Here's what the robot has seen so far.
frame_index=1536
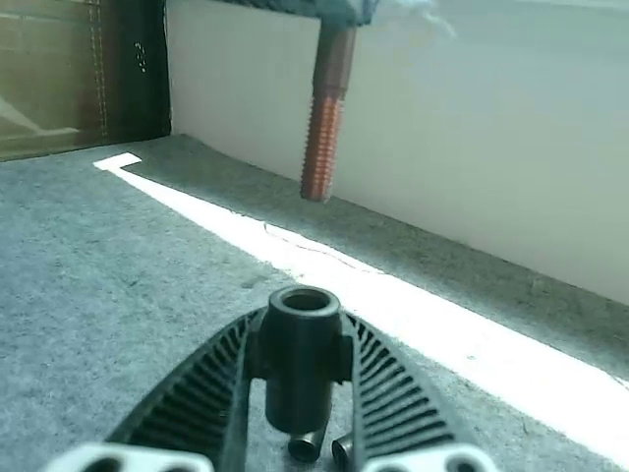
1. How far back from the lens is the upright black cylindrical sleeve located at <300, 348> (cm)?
Around 10.7 cm.
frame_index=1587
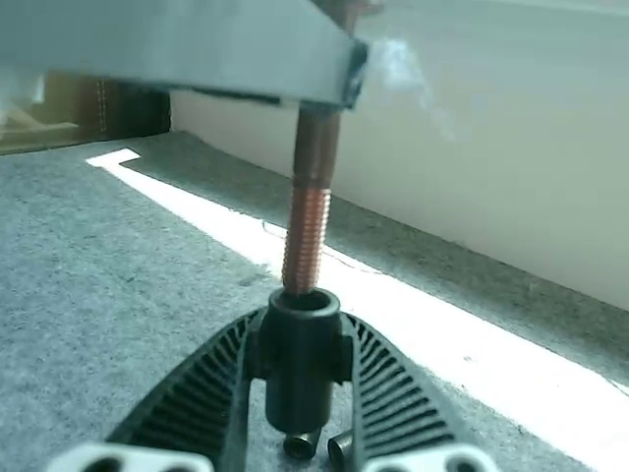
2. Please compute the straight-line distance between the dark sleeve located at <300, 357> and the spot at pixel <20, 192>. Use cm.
Roughly 50.4 cm in a straight line.
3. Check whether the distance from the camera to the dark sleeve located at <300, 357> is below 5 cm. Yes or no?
no
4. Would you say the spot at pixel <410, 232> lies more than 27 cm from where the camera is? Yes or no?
yes
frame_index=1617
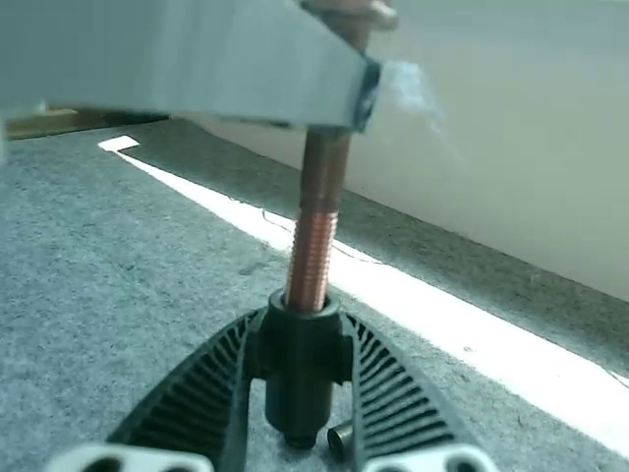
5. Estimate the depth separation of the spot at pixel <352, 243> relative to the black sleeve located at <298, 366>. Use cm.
The spot at pixel <352, 243> is farther by 33.4 cm.
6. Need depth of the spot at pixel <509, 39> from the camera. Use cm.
Approximately 41.4 cm.
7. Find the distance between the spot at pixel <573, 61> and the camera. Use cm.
It's 38.9 cm away.
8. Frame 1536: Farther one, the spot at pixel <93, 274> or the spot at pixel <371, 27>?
The more distant is the spot at pixel <371, 27>.
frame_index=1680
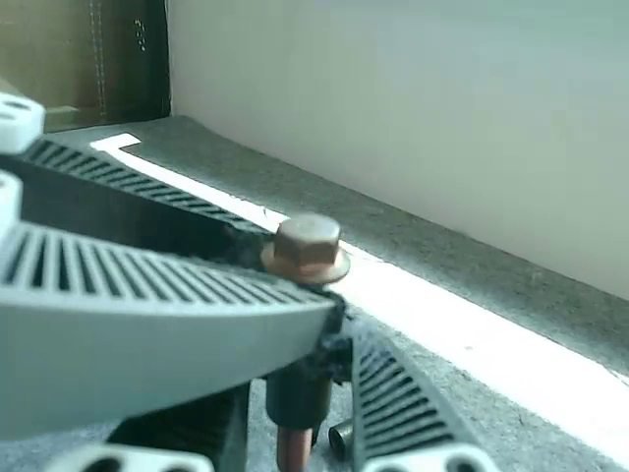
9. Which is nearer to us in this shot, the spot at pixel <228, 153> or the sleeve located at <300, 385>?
The sleeve located at <300, 385>.
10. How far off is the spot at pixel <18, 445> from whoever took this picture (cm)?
That's 22.1 cm.
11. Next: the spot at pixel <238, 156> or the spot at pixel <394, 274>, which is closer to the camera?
That would be the spot at pixel <394, 274>.
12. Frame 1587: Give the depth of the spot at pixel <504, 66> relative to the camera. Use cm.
About 42.4 cm.
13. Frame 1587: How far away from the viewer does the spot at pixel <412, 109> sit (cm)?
I'd estimate 48.9 cm.
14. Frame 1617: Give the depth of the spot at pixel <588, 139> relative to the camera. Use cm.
It's roughly 39.8 cm from the lens.
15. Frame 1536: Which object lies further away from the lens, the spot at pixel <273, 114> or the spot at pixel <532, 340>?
I'd go with the spot at pixel <273, 114>.
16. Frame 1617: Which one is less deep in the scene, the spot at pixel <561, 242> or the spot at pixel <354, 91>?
I'd say the spot at pixel <354, 91>.
